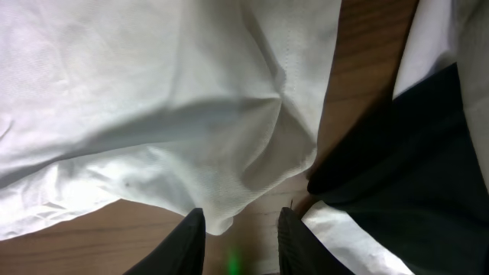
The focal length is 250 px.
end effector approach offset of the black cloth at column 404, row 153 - 50 mm
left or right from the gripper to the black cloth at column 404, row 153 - right
